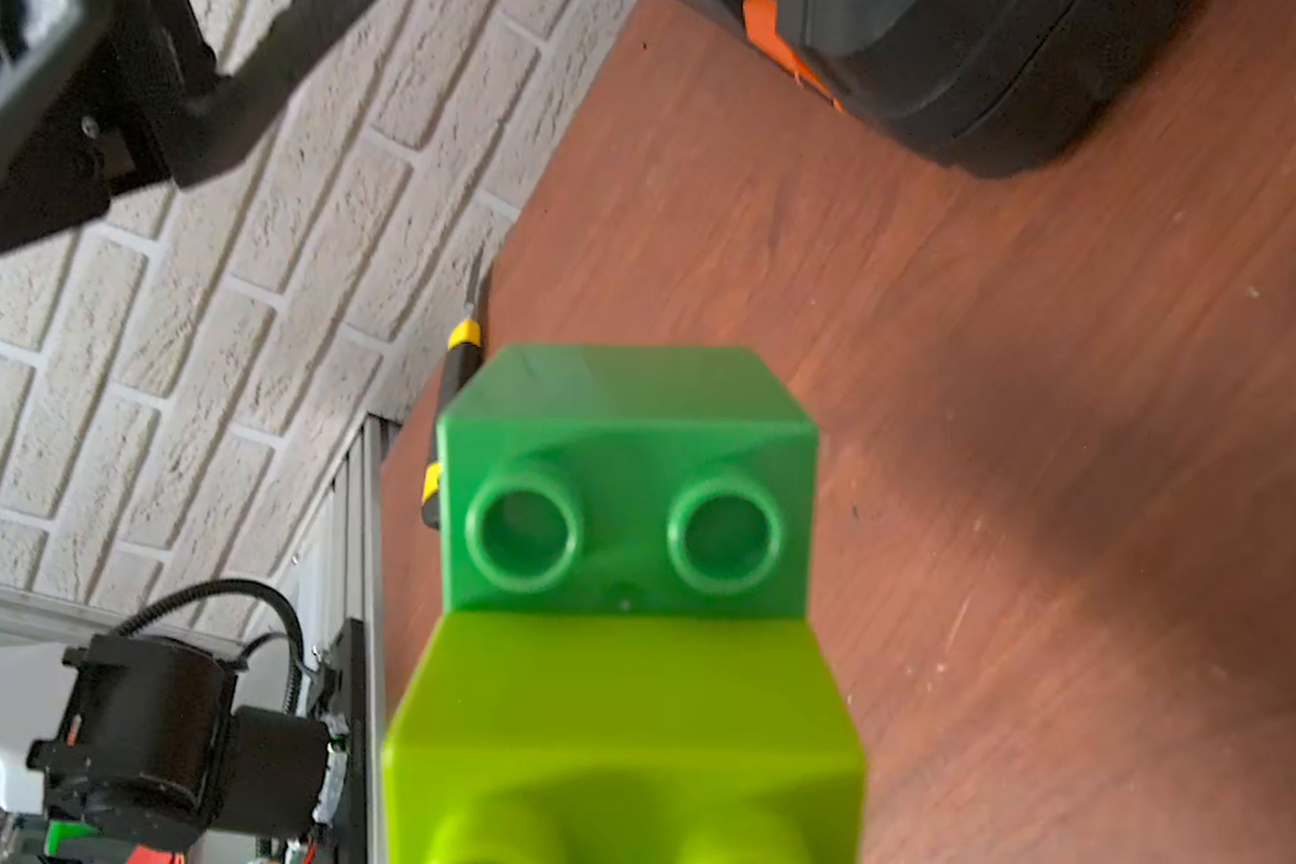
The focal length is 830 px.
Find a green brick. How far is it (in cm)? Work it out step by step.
Position in the image: (631, 464)
Endpoints: (443, 476), (814, 484)
Apparent size = √((814 - 443)² + (484 - 476)²) = 371 px
Actual size ≈ 4.0 cm
Depth = focal length · actual size / apparent size = 830 · 4.0 / 371 = 8.9 cm
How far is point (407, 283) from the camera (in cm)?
65.7
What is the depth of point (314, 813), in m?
0.45
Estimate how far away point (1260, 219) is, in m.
0.17
